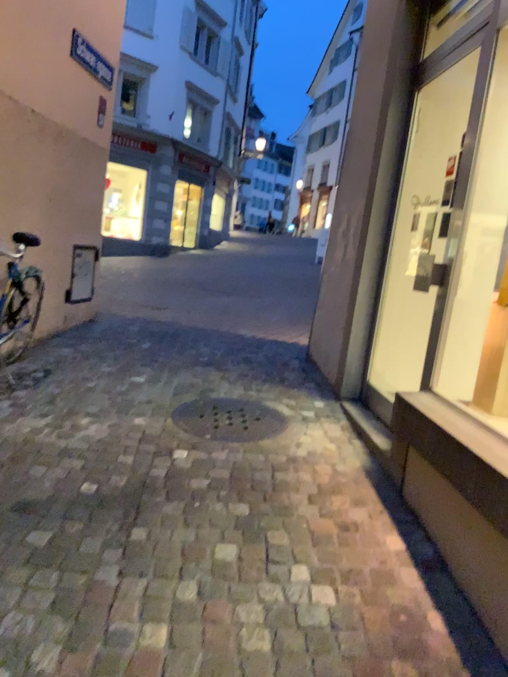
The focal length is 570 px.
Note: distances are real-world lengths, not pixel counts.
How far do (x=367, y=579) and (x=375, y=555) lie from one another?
17cm

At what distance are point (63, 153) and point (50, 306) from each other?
1.27 metres

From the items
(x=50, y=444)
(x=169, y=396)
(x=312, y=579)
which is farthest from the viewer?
(x=169, y=396)

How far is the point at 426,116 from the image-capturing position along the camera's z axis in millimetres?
3820

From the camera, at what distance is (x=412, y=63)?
374 centimetres

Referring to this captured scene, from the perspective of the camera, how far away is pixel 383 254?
3838 mm

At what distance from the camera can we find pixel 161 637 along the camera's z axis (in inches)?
67.8

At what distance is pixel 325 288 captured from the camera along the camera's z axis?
466 cm

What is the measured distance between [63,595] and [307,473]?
137 centimetres

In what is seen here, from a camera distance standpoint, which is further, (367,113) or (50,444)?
(367,113)

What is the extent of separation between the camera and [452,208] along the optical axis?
9.27ft

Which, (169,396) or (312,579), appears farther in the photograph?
(169,396)

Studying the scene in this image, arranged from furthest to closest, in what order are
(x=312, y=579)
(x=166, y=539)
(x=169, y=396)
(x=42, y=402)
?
(x=169, y=396) > (x=42, y=402) > (x=166, y=539) > (x=312, y=579)

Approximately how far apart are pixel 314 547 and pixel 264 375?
2292mm

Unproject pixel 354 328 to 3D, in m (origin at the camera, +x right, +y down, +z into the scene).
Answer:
(0.70, -0.02, 3.91)

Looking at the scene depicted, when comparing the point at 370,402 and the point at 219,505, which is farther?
the point at 370,402

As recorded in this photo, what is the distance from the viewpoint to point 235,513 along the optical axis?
2.45m

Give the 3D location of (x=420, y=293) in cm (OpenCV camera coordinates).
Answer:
(114, -26, 386)

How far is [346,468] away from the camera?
3.00 metres

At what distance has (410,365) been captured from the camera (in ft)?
13.2

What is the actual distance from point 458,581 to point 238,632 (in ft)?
2.68

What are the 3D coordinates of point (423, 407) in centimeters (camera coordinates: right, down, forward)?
(78, 35, 259)

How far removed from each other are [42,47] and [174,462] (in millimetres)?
3111
